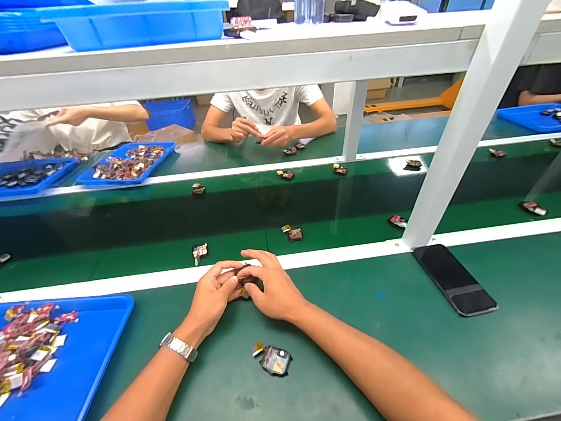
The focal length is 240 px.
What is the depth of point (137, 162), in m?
0.942
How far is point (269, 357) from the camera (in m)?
0.396
